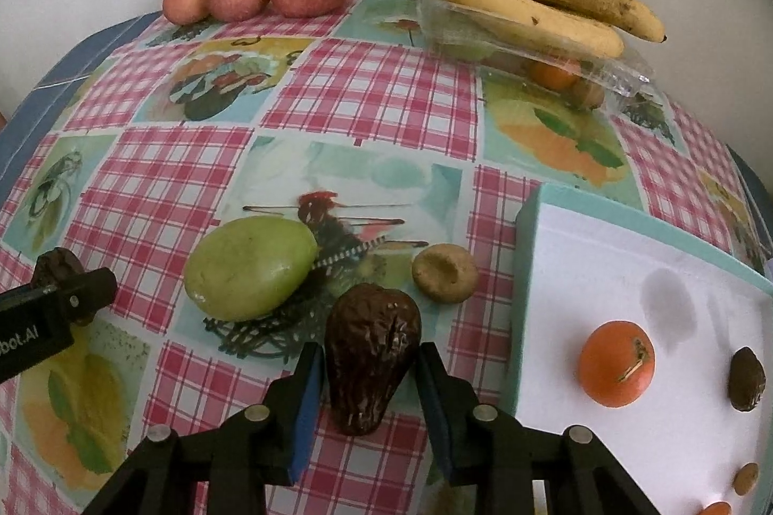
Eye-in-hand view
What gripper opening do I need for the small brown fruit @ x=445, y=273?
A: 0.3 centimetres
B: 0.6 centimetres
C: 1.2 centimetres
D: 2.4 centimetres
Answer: D
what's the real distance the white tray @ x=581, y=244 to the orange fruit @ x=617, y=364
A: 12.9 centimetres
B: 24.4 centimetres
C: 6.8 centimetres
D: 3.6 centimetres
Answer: C
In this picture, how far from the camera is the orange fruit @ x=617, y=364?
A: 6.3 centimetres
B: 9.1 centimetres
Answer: B
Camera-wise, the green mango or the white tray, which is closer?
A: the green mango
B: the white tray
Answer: A
